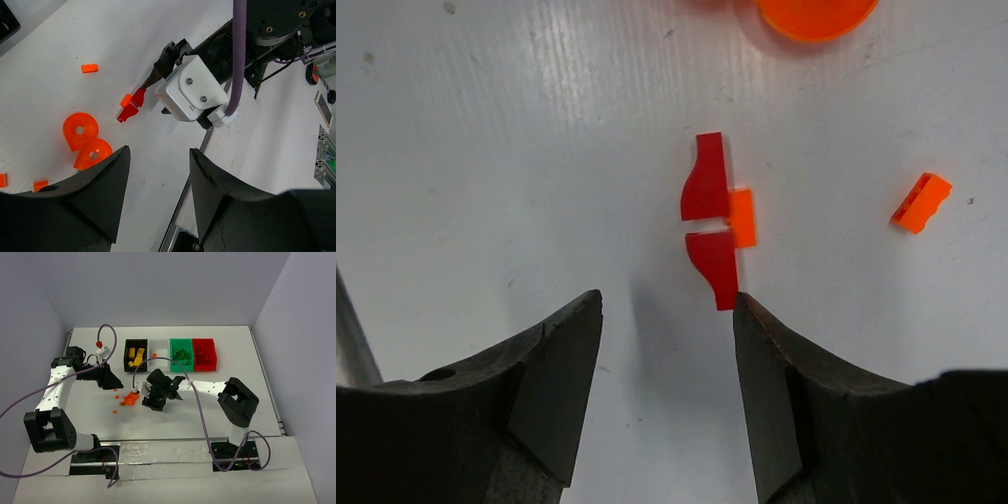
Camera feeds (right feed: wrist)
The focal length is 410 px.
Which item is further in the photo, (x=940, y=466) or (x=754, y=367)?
(x=754, y=367)

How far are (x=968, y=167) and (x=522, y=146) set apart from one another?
184 millimetres

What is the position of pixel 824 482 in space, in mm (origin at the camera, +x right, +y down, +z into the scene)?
(22, 35, 61)

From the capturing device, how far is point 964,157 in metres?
0.168

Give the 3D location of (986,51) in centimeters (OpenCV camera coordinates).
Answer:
(11.8, -7.6, 15.7)

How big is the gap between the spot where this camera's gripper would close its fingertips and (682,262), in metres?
0.036

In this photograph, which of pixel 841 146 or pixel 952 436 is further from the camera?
pixel 841 146

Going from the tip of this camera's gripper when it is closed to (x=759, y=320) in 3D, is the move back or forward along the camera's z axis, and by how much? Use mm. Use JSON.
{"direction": "back", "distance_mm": 37}

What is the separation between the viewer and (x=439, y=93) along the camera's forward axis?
164 mm

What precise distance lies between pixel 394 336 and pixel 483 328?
44mm

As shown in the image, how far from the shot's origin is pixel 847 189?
0.566 feet

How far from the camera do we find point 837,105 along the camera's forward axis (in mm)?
163

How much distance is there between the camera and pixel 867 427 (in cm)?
4.7

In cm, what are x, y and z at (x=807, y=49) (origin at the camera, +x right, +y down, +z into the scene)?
(4.9, -7.7, 15.8)

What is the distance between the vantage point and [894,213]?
0.175 meters

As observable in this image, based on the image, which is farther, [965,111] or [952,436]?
[965,111]

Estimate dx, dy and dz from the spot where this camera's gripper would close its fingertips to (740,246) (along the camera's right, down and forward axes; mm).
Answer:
(30, -20, 23)

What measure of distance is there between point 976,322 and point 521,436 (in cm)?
20.1

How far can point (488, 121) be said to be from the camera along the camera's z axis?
0.167m

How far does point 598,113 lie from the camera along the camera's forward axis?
0.165 m

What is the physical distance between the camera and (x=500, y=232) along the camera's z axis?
7.07 inches

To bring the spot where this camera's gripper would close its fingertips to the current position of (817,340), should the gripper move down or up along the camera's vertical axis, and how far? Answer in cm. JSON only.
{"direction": "down", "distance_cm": 2.4}

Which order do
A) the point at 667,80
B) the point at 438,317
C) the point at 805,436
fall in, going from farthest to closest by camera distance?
the point at 438,317
the point at 667,80
the point at 805,436

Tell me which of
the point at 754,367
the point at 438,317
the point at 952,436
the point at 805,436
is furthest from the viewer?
the point at 438,317

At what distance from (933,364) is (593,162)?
183 mm

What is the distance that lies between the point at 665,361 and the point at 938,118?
157 mm

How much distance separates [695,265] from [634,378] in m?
0.071
